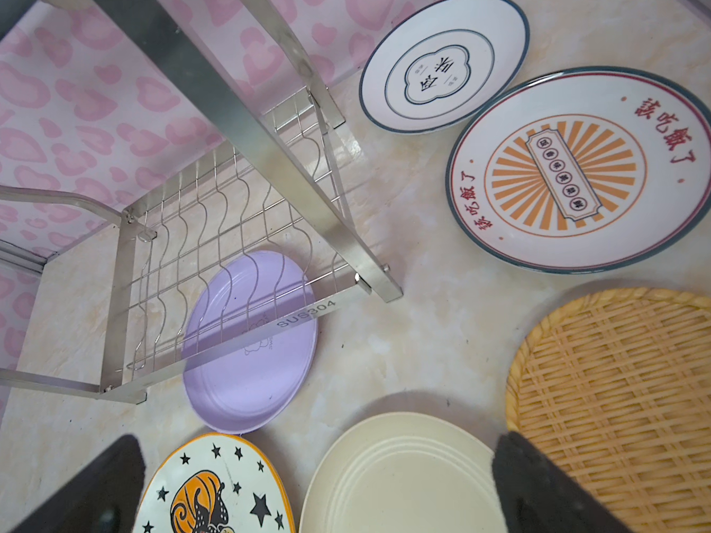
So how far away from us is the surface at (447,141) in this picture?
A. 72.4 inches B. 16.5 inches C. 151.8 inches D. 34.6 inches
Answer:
B.
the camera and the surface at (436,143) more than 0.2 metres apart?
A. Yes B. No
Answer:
A.
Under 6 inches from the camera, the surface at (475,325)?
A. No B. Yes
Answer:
A.
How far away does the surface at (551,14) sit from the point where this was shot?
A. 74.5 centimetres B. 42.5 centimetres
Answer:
B.
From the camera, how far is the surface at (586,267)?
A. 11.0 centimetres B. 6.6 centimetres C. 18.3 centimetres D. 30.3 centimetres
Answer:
D.
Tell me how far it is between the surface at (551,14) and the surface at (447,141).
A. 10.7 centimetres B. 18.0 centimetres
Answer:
B.
